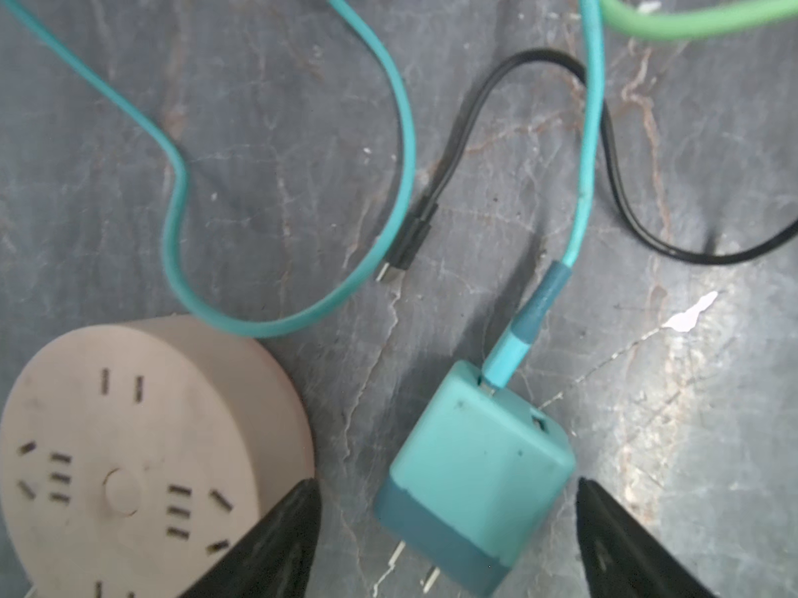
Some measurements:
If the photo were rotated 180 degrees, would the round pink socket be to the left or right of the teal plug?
Right
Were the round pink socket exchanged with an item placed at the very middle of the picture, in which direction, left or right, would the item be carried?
Left
